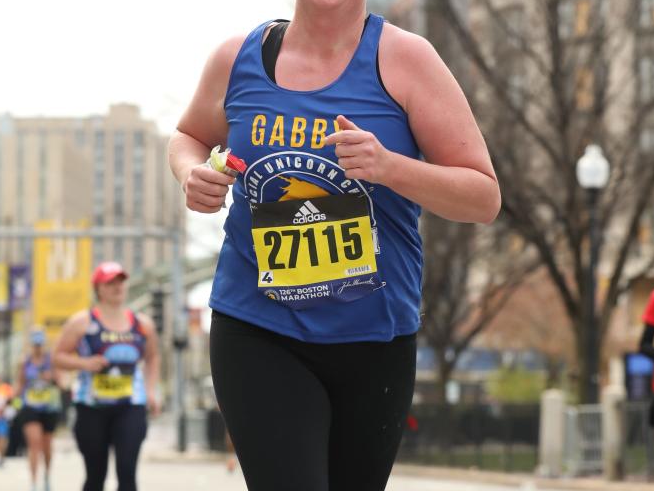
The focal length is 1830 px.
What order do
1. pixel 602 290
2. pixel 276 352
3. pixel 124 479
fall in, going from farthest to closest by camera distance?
pixel 602 290 → pixel 124 479 → pixel 276 352

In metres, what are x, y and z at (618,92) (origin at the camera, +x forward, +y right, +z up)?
(31.41, 5.02, 2.63)

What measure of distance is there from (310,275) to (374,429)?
0.44 metres

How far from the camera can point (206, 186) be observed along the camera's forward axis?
4311mm

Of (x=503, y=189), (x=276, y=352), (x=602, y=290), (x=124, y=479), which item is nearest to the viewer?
(x=276, y=352)

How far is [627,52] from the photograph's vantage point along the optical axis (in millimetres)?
36303

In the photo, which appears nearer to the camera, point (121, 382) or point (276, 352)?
point (276, 352)

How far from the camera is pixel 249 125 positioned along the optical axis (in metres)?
4.46

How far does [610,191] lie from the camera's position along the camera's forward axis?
104ft

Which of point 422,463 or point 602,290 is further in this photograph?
point 602,290

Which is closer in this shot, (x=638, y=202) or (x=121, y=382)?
(x=121, y=382)

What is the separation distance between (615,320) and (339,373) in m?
68.0

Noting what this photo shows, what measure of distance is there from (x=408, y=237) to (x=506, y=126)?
1166 inches

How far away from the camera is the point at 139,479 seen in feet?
85.5

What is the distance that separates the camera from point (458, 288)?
41984 millimetres

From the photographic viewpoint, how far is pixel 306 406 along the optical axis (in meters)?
4.39

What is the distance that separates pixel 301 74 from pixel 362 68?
0.15m

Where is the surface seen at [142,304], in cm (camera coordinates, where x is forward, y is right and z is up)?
(7729, -776, -248)

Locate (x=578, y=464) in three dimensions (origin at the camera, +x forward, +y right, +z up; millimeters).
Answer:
(24458, 3362, -2928)

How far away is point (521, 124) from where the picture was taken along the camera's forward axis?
30850 millimetres

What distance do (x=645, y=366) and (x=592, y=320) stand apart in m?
39.8

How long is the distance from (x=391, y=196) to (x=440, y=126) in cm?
21

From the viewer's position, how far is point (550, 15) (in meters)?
29.6
